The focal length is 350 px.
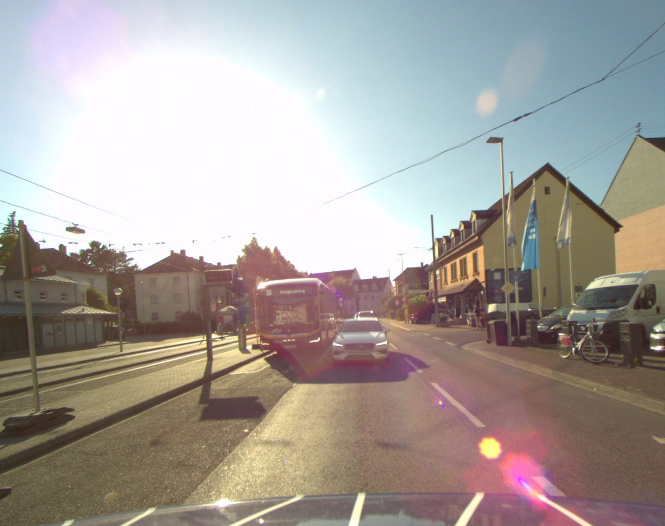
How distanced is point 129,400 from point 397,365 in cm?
720

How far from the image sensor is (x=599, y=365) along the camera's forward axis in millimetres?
8182

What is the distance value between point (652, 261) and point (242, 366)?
3915 cm

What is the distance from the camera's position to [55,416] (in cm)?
647

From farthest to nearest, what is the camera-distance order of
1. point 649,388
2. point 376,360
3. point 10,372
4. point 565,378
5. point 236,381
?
point 10,372, point 376,360, point 236,381, point 565,378, point 649,388

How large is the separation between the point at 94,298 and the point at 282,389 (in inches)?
2469

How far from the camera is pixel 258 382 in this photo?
915 centimetres

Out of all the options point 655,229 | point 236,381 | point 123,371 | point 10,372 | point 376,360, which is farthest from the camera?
point 655,229

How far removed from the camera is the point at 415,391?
7.03 m

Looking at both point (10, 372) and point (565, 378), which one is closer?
point (565, 378)

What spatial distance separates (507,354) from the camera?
11458 mm

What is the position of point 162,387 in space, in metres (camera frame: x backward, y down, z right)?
(-8.56, 3.07, -4.11)

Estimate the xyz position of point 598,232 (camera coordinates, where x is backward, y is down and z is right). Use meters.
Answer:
(-27.99, -2.54, 22.23)

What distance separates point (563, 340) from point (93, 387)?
1340 centimetres

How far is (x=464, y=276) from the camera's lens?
33403 millimetres

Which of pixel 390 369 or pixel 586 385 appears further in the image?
pixel 390 369

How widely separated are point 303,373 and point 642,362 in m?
9.18

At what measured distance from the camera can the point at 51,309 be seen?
94.2 ft

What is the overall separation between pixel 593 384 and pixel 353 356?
6357 mm

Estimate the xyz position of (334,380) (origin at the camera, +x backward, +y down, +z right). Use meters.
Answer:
(-8.75, 3.04, 0.07)

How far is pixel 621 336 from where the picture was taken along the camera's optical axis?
7604 millimetres

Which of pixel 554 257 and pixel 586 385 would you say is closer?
pixel 586 385

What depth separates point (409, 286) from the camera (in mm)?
73709
